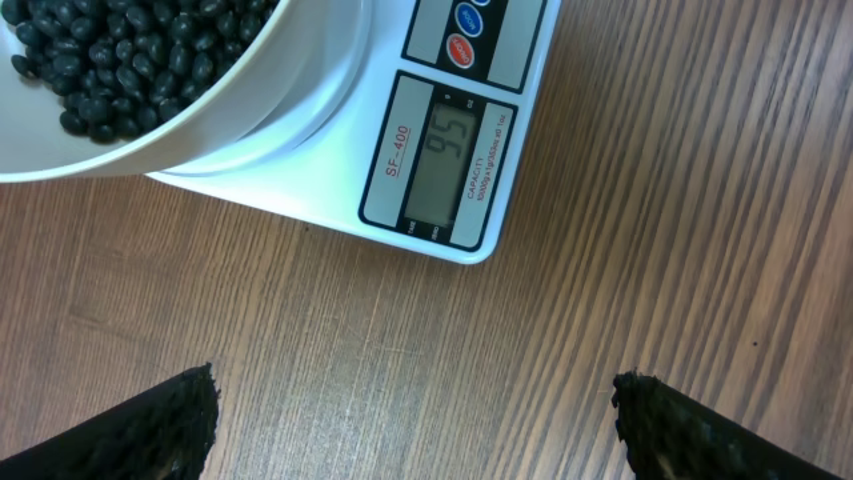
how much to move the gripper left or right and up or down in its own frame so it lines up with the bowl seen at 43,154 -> The gripper should go 131 millimeters left and 34 millimeters up.
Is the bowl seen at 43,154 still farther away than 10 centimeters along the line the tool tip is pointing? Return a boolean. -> False
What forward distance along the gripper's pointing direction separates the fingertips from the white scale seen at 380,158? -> It's 112 millimeters.
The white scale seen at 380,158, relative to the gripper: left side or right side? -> Left.
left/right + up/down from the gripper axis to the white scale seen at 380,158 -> Go 20 millimeters left and 22 millimeters up.
